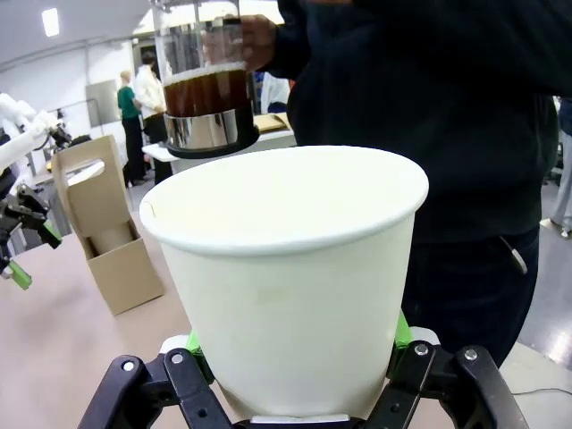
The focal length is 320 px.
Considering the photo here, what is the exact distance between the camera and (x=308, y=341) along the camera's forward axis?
74 mm

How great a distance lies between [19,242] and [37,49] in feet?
13.63

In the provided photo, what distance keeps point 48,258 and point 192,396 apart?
2.284 feet

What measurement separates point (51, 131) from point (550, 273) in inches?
132.03

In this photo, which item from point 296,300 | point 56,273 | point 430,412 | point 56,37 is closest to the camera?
point 296,300

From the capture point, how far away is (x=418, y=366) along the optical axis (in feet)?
0.28

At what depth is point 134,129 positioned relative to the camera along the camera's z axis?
12.662 feet

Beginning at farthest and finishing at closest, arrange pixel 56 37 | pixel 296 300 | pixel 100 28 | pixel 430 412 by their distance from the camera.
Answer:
1. pixel 100 28
2. pixel 56 37
3. pixel 430 412
4. pixel 296 300

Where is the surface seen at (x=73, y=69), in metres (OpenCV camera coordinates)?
(-3.714, -2.680, 4.402)

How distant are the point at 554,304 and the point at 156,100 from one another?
13.859 feet

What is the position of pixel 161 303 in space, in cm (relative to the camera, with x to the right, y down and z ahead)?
(-17.1, 11.2, 41.8)

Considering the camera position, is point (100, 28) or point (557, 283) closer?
point (557, 283)

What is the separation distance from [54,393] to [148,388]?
31.4 centimetres

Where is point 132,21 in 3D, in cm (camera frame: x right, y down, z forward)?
(-241.7, -316.6, 406.0)

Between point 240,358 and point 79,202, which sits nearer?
point 240,358

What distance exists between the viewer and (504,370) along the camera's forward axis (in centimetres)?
108.9

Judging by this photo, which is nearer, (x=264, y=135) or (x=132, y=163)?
(x=264, y=135)

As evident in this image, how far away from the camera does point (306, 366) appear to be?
78 millimetres

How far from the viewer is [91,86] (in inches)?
186.64

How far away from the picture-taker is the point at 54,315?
39.8 cm

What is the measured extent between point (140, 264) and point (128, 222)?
11.4cm

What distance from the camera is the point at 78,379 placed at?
28.7 cm

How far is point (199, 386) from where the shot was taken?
83mm
